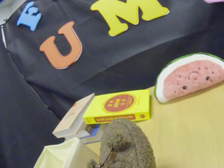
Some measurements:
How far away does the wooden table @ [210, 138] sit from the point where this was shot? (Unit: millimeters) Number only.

255

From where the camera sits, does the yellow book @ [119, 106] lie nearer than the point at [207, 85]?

no

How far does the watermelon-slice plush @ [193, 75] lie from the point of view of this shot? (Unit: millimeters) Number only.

418

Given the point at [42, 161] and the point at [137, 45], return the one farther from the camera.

point at [137, 45]

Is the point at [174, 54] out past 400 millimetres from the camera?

yes

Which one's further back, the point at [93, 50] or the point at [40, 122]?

point at [40, 122]

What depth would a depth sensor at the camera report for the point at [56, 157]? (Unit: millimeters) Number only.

362

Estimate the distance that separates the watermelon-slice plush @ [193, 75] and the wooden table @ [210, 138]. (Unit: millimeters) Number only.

254

